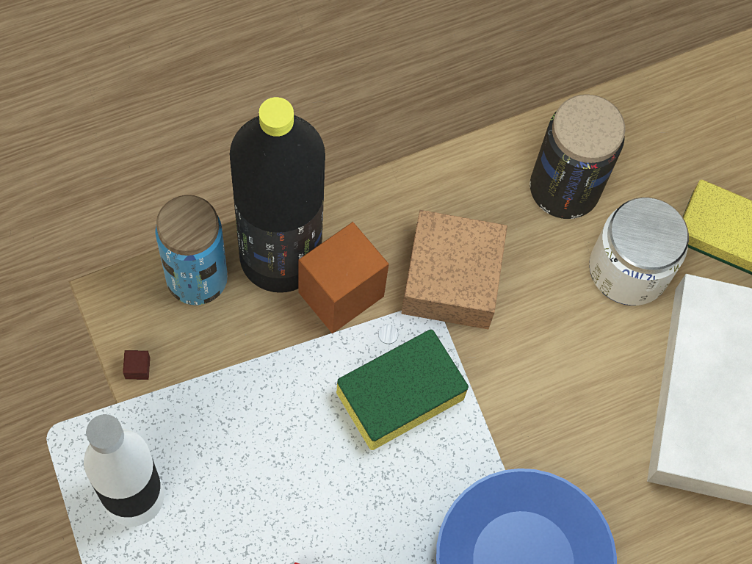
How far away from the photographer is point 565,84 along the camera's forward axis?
2.362 m

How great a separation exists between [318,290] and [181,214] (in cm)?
15.9

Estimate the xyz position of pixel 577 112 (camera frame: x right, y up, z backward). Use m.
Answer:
(0.205, 0.172, -1.422)

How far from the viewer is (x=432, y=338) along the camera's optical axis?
1.432 metres

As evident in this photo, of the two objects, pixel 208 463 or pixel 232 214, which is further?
pixel 232 214

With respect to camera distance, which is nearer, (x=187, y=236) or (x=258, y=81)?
(x=187, y=236)

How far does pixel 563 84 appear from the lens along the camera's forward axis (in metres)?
2.363

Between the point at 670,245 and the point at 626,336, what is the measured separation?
0.393ft

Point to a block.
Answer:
(342, 277)

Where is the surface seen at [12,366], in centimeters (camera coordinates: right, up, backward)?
(-55.2, -12.9, -212.5)

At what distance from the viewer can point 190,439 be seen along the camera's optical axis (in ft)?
4.660

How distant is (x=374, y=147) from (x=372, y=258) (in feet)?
2.997

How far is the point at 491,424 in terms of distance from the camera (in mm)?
1445

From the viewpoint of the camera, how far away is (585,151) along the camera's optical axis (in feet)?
4.612

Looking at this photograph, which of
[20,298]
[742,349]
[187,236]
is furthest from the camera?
[20,298]

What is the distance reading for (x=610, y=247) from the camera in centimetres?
143.3

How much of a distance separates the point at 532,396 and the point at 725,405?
194 mm

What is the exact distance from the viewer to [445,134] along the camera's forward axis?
7.595 ft
